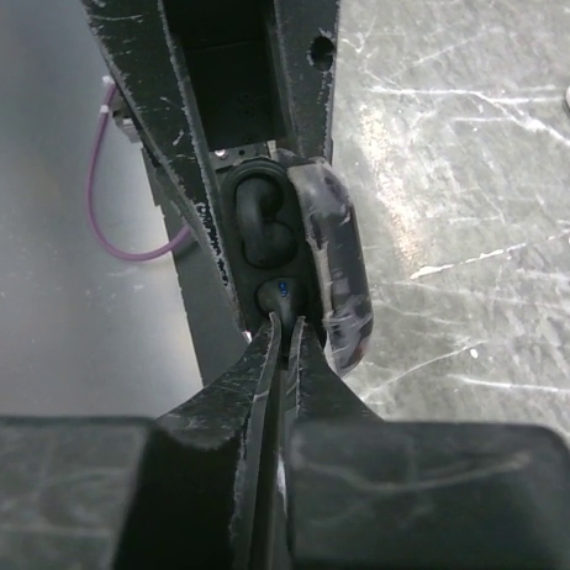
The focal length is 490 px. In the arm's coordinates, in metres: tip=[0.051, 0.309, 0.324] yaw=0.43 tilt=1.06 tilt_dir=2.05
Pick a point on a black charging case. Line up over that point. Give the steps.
Black charging case: pixel (333, 263)
Spot straight below the gripper: (331, 352)
Error right in the image ≈ 0.015 m
Error up in the image ≈ 0.017 m
Image right, in the arm's axes = (cos(yaw), sin(yaw)) = (cos(0.43), sin(0.43)) = (0.909, 0.417)
Image up, in the arm's axes = (-sin(yaw), cos(yaw)) = (-0.417, 0.909)
Move = error right × image right + error up × image up = 0.015 × (0.909, 0.417) + 0.017 × (-0.417, 0.909) = (0.007, 0.022) m
New position = tip + move = (0.051, 0.309) + (0.007, 0.022) = (0.058, 0.331) m
Length of the move = √(0.007² + 0.022²) = 0.023 m
Already lined up (within 0.02 m)? 0.023 ≥ 0.02, so no
